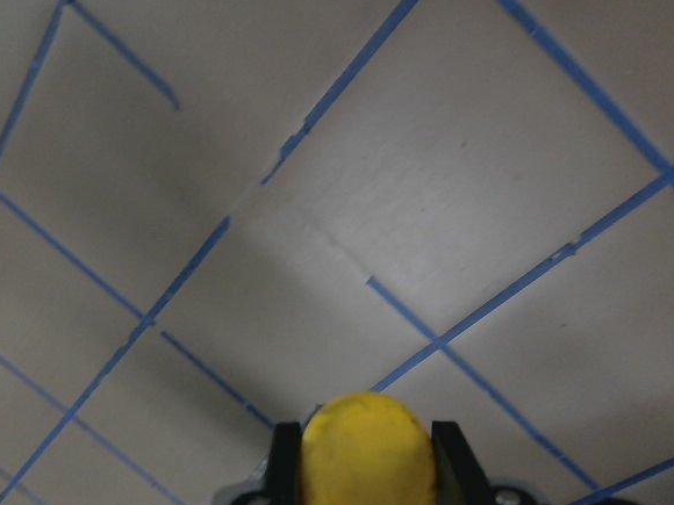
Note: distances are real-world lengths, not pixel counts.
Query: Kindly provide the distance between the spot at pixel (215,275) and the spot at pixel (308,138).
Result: approximately 18.9 cm
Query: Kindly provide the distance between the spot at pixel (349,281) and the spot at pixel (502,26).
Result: approximately 26.3 cm
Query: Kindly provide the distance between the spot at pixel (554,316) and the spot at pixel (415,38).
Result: approximately 27.7 cm
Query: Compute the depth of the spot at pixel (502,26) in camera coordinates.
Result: approximately 41.0 cm
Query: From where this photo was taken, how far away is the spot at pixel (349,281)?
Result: approximately 54.1 cm
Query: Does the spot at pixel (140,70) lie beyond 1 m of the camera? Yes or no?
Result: no
